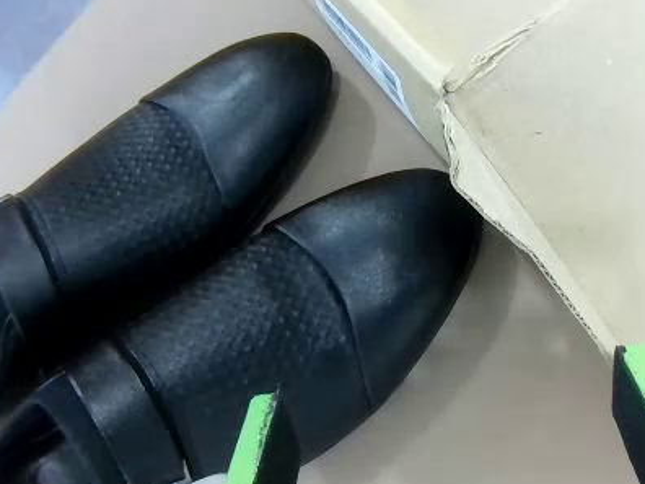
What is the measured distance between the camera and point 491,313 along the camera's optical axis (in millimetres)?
246

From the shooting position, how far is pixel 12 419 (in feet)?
0.706

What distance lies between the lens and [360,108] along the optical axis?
0.268 metres

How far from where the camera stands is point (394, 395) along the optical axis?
0.256m

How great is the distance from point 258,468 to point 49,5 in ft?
5.879

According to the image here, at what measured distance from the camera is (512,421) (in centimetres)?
24.0

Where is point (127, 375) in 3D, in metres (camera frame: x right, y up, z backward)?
(-0.070, -0.047, -0.200)

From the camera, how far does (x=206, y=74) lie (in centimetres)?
25.4

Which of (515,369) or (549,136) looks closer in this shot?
(549,136)

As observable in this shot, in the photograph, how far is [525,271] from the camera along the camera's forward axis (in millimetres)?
243

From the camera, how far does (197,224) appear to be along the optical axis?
24.1 cm

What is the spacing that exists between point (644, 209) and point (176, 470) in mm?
178

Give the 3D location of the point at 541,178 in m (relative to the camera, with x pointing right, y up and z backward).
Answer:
(0.055, 0.016, -0.142)

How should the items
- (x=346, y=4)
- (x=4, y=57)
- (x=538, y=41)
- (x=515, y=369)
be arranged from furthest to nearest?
(x=4, y=57)
(x=515, y=369)
(x=346, y=4)
(x=538, y=41)

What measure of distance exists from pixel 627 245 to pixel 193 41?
0.240 metres

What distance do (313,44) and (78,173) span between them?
118mm

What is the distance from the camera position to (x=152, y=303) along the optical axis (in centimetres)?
22.6

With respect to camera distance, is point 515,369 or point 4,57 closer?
point 515,369

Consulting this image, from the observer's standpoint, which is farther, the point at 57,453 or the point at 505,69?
the point at 57,453

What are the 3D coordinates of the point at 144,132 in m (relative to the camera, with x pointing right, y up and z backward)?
(-0.077, 0.047, -0.245)

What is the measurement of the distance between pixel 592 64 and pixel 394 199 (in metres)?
0.109

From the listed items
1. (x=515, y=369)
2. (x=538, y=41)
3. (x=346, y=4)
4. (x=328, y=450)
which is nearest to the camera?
(x=538, y=41)

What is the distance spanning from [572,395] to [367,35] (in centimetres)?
17.2
